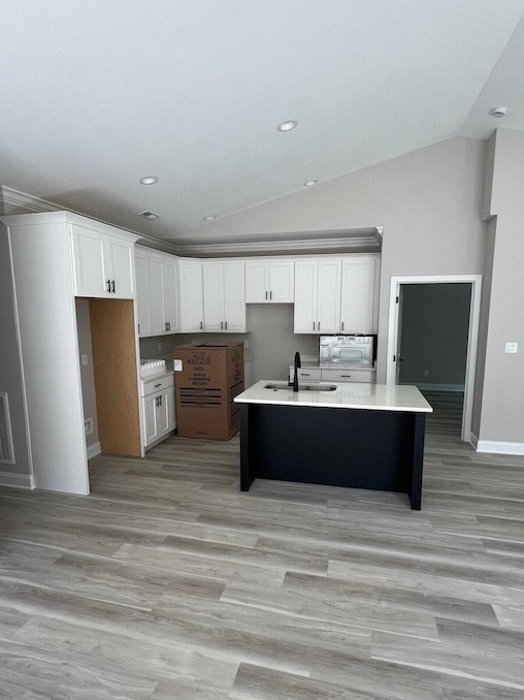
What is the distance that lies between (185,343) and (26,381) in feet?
9.67

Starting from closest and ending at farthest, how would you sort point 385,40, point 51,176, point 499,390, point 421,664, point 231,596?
point 421,664 → point 231,596 → point 385,40 → point 51,176 → point 499,390

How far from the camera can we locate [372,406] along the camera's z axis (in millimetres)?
3221

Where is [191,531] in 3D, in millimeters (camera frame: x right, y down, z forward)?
(-519, 1335, 2938)

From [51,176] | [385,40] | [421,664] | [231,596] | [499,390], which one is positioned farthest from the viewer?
[499,390]

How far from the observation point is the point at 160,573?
2460 millimetres

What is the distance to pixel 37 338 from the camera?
11.5 feet

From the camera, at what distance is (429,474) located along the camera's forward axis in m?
3.96

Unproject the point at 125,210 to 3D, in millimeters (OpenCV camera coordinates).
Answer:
(-1427, -1448, 4354)

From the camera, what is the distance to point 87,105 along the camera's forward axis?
2604 millimetres

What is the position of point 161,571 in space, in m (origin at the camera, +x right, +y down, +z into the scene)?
(-0.63, 1.38, 2.48)

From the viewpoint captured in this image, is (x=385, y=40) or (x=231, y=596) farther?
(x=385, y=40)

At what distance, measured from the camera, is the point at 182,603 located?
2193mm

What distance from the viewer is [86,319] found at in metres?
4.39

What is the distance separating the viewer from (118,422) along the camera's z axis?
4.49 meters

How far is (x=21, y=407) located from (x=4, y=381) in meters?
0.27

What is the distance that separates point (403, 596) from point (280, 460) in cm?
168

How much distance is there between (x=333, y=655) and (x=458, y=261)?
13.9 ft

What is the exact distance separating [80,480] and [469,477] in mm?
3612

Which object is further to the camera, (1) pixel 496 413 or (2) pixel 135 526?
(1) pixel 496 413

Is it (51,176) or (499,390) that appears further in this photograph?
(499,390)

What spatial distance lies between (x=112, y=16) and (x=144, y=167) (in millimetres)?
1532

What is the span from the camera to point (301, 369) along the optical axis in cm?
550
